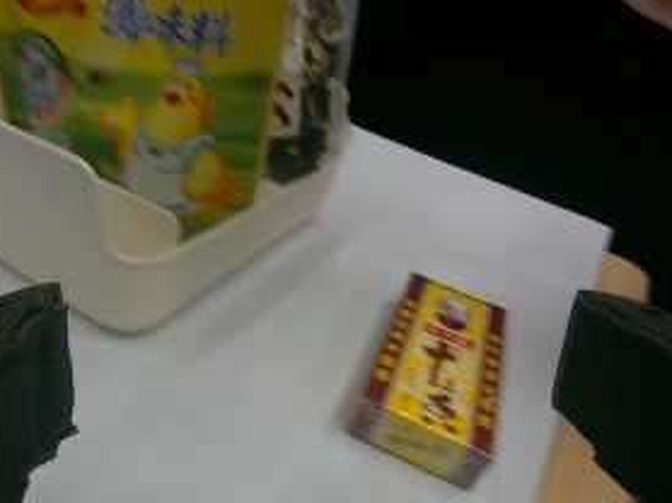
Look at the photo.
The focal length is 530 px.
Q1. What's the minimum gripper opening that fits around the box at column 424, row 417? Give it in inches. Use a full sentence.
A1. The physical width of the box at column 424, row 417 comes out to 2.2 in.

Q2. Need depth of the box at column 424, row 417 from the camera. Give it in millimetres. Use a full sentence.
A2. Looking through the camera, the box at column 424, row 417 is about 222 mm away.

